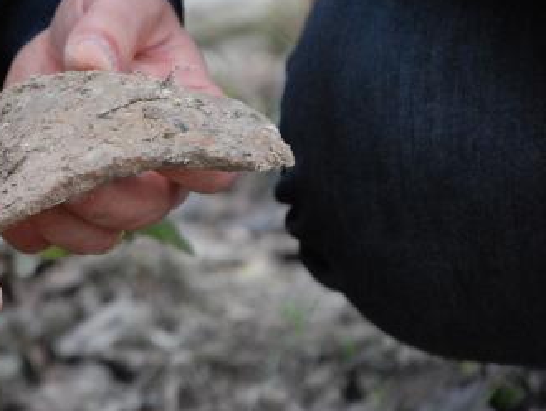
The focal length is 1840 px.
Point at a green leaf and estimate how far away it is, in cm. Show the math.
Location: (166, 236)
Edges: (133, 231), (192, 247)
Span in the image = √((192 - 133)² + (247 - 231)²) = 61 px
True span ≈ 2.6 cm
Depth = focal length · true span / span in the image = 1840 · 2.6 / 61 = 78.4 cm
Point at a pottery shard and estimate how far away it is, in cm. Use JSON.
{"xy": [75, 148], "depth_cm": 63.1}
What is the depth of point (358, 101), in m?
0.744
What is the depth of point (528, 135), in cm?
69.8
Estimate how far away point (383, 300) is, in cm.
76.6
